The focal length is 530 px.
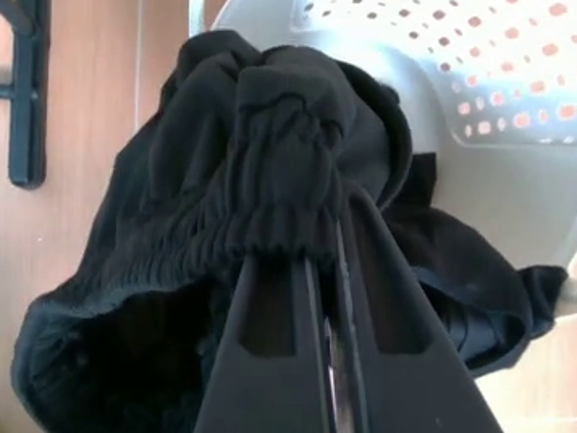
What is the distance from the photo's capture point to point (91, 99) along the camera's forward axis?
723 mm

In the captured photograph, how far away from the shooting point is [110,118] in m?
0.729

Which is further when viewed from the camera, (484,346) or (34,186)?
(34,186)

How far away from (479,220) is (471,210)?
24 millimetres

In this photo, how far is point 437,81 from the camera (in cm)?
74.3

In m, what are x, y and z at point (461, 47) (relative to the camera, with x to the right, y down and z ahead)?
(0.222, -0.216, 0.673)

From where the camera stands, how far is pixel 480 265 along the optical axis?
18.45 inches

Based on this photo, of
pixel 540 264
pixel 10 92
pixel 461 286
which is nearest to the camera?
pixel 461 286

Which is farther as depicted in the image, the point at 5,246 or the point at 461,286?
the point at 5,246

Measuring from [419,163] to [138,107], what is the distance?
0.410 meters

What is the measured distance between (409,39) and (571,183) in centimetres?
29.3

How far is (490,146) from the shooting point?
699 millimetres

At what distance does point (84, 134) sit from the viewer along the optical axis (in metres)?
0.722

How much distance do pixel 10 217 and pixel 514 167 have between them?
2.172 ft

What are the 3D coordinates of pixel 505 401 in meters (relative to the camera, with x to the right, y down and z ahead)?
(0.345, 0.294, 0.840)

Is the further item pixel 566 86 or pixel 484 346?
pixel 566 86

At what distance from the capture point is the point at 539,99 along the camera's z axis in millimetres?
609

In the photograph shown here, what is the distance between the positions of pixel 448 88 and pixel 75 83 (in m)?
0.517

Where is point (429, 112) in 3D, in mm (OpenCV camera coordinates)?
(205, -152, 766)

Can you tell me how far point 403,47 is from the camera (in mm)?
737

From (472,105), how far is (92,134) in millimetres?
520

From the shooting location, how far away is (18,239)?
27.87 inches

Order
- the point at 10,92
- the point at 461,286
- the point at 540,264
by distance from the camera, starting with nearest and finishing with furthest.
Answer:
the point at 461,286, the point at 540,264, the point at 10,92
